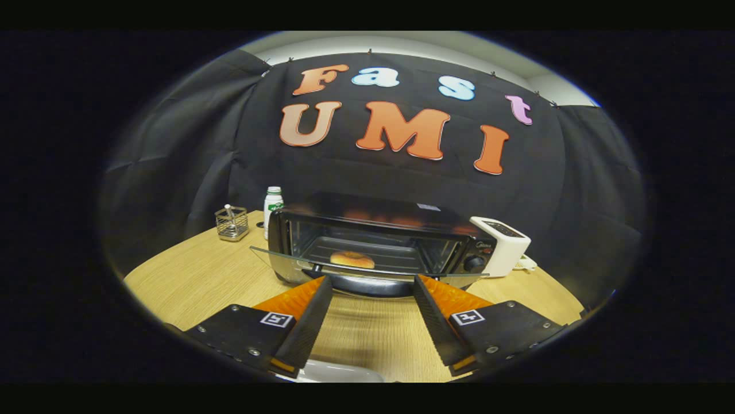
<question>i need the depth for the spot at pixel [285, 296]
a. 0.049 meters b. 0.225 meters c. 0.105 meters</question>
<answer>c</answer>
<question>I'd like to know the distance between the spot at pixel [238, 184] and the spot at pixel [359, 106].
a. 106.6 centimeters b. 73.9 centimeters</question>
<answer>b</answer>
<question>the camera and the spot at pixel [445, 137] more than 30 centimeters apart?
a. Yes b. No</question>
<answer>a</answer>
